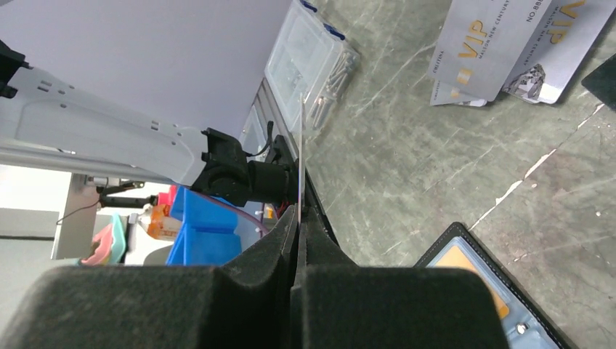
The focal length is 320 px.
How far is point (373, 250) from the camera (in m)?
0.324
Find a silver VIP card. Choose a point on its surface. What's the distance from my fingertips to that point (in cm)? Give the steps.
Where the fingertips would meet: pixel (301, 212), depth ≈ 14.9 cm
Silver VIP card: pixel (488, 27), depth ≈ 20.6 cm
Forward = object depth − fingertip depth = 20.6 − 14.9 = 5.7 cm
Right of the fingertips ≈ 12.1 cm
Down from the fingertips ≈ -11.5 cm
Distance = √(forward² + right² + down²) = √(5.7² + 12.1² + (-11.5)²) = 17.6 cm
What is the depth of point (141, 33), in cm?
56.2
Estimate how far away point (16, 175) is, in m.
2.306
